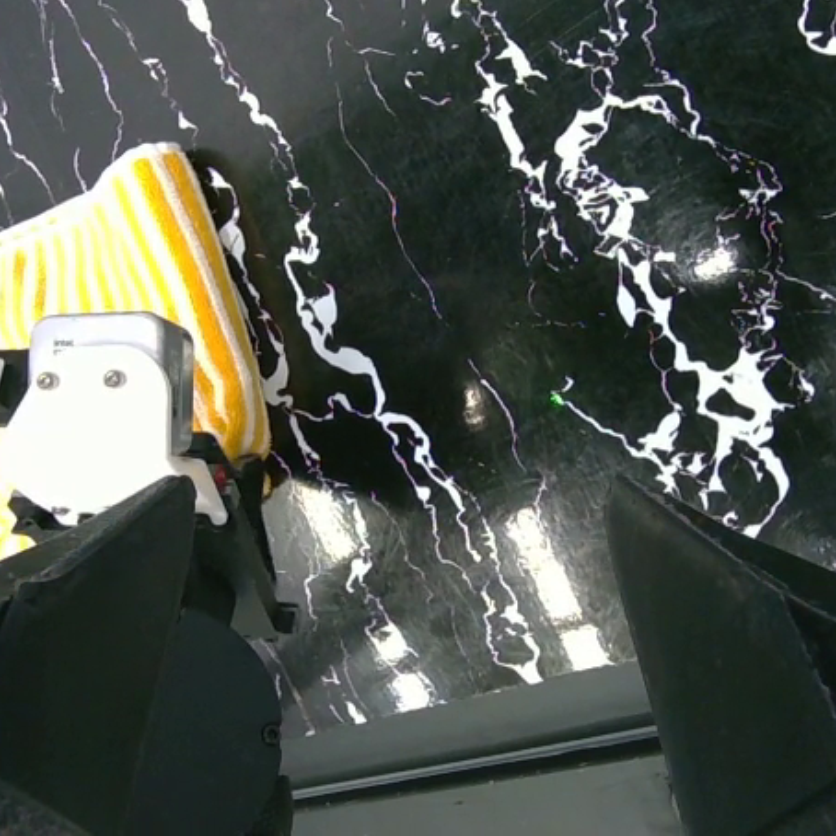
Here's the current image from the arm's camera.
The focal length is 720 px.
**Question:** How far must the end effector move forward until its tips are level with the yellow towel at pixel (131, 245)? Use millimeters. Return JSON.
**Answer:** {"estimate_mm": 197}

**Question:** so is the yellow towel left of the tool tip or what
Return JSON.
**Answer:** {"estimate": true}

